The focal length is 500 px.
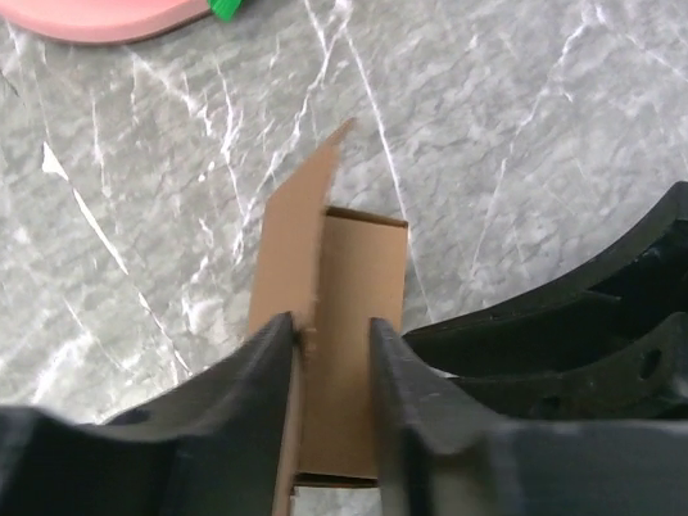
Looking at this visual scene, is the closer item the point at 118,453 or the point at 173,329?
the point at 118,453

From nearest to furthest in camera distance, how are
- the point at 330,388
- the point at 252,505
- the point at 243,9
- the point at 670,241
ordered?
the point at 252,505, the point at 670,241, the point at 330,388, the point at 243,9

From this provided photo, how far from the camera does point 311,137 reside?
1.123 ft

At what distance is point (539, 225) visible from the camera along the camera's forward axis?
348 millimetres

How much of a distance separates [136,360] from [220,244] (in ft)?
0.271

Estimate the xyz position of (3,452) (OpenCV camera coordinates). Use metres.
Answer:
(-0.022, 0.013, 0.032)

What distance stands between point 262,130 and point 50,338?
180 mm

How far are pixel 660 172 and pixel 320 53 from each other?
27.1cm

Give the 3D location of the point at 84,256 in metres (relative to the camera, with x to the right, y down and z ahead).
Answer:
(-0.154, -0.001, 0.297)

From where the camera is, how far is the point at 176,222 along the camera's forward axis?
0.311m

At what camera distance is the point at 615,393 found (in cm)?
11.5

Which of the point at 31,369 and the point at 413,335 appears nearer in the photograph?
the point at 413,335

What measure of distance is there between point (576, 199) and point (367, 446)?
0.256 meters

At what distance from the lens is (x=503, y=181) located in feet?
1.161

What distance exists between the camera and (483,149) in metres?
0.359

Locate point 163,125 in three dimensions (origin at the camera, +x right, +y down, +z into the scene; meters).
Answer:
(-0.117, -0.086, 0.329)

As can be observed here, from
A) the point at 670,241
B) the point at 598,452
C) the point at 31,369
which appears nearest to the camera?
the point at 598,452

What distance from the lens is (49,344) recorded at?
28.0cm

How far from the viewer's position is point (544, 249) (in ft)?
1.126

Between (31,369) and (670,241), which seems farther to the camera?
(31,369)

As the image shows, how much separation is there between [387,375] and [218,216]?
0.239 m

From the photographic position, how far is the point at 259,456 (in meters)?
0.095

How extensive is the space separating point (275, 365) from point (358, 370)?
97 mm
